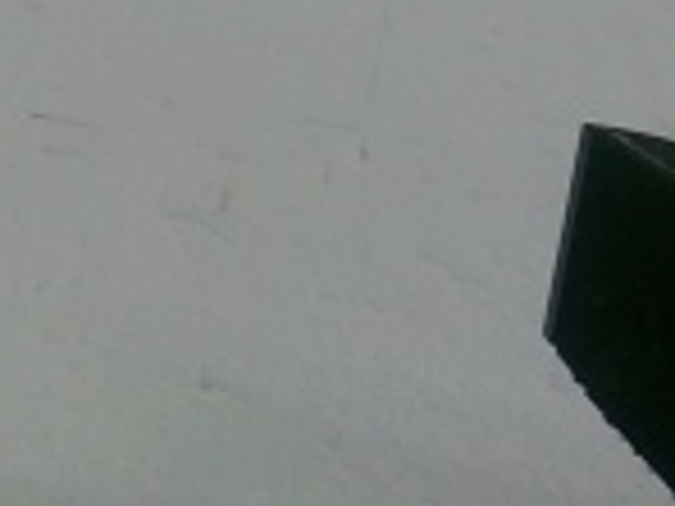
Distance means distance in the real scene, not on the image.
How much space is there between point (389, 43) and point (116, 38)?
60mm

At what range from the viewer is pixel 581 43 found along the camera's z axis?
23.3 cm

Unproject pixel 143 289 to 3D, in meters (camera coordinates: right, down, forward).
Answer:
(-0.032, 0.006, 0.164)

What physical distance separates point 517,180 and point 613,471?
0.207ft

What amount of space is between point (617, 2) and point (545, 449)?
5.18 inches

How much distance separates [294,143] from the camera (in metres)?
0.196

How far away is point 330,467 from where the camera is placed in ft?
0.474

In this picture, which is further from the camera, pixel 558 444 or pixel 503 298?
pixel 503 298

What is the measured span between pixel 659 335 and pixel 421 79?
0.414ft

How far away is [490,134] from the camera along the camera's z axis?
0.205 meters

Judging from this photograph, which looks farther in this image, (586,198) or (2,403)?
(2,403)

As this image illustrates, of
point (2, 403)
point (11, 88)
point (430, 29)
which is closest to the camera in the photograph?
point (2, 403)

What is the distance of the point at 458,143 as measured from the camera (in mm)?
202

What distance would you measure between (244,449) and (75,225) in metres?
0.055

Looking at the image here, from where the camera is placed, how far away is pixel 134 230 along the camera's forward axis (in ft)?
0.569

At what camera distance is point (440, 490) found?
0.144 m

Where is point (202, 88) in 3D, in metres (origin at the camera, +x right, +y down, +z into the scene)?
(-0.028, -0.034, 0.207)

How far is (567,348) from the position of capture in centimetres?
11.2

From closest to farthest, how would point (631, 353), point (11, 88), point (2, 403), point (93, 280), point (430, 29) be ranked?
point (631, 353)
point (2, 403)
point (93, 280)
point (11, 88)
point (430, 29)

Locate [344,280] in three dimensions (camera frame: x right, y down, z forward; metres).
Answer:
(0.000, 0.005, 0.171)

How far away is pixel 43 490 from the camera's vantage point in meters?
0.134

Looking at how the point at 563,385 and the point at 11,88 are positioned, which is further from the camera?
the point at 11,88
